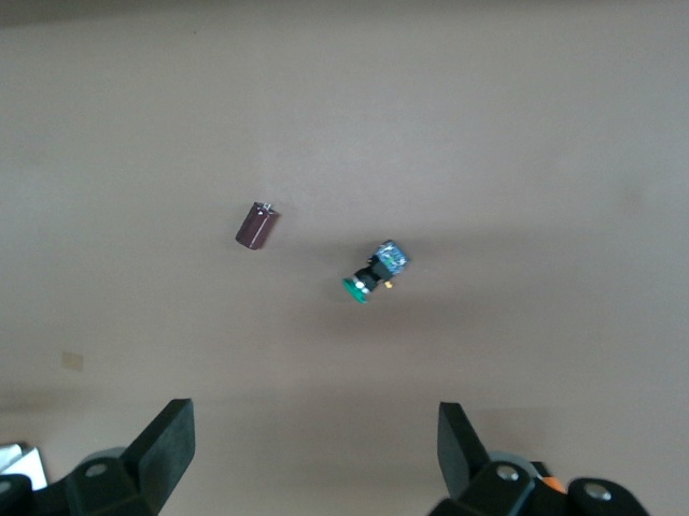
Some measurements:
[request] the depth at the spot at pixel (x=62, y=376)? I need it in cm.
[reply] The distance from the camera to the spot at pixel (x=62, y=376) is 55.7 cm.
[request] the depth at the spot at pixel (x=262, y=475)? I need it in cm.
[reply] The distance from the camera to the spot at pixel (x=262, y=475) is 56.3 cm.
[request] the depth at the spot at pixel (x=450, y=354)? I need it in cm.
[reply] The distance from the camera to the spot at pixel (x=450, y=354) is 52.3 cm.
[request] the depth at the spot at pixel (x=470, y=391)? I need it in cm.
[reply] The distance from the camera to the spot at pixel (x=470, y=391) is 52.9 cm.
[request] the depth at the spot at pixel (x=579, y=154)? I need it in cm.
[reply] The distance from the camera to the spot at pixel (x=579, y=154) is 47.9 cm.
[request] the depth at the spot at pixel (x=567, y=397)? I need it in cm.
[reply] The distance from the camera to the spot at pixel (x=567, y=397) is 52.3 cm.
